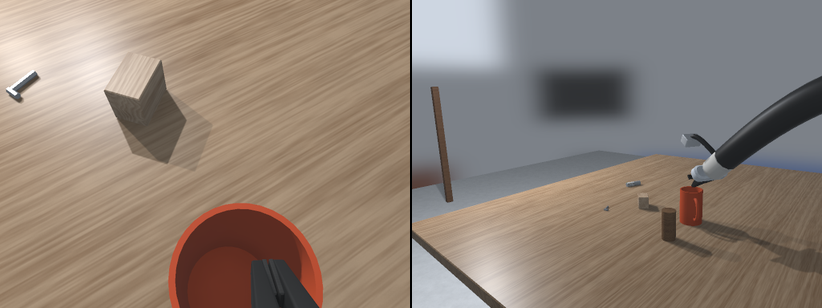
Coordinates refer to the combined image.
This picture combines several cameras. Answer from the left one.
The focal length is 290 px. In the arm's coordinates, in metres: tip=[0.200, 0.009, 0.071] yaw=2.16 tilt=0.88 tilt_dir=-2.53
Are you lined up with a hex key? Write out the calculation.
Hex key: pixel (20, 84)
Where the gripper would land if lowered vertically: (240, 283)
Offset right in the picture ≈ -0.209 m
Offset up in the picture ≈ 0.193 m
Picture right, in the arm's axes = (cos(yaw), sin(yaw)) = (cos(2.16), sin(2.16)) = (-0.556, 0.831)
Picture up, in the arm's axes = (-sin(yaw), cos(yaw)) = (-0.831, -0.556)
Move = offset right · picture right + offset up · picture up = -0.209 · (-0.556, 0.831) + 0.193 · (-0.831, -0.556) = (-0.044, -0.281) m
Goal = tip + move = (0.200, 0.009) + (-0.044, -0.281) = (0.156, -0.272) m
Length of the move = √((-0.044)² + (-0.281)²) = 0.284 m
Lined up (within 0.02 m)? 0.284 ≥ 0.02, so no
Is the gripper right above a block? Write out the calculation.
Block: pixel (136, 88)
Where the gripper would land if lowered vertically: (240, 283)
Offset right in the picture ≈ -0.080 m
Offset up in the picture ≈ 0.152 m
Picture right, in the arm's axes = (cos(yaw), sin(yaw)) = (cos(2.16), sin(2.16)) = (-0.556, 0.831)
Picture up, in the arm's axes = (-sin(yaw), cos(yaw)) = (-0.831, -0.556)
Move = offset right · picture right + offset up · picture up = -0.080 · (-0.556, 0.831) + 0.152 · (-0.831, -0.556) = (-0.082, -0.151) m
Goal = tip + move = (0.200, 0.009) + (-0.082, -0.151) = (0.118, -0.142) m
Length of the move = √((-0.082)² + (-0.151)²) = 0.172 m
Lined up (within 0.02 m)? 0.172 ≥ 0.02, so no
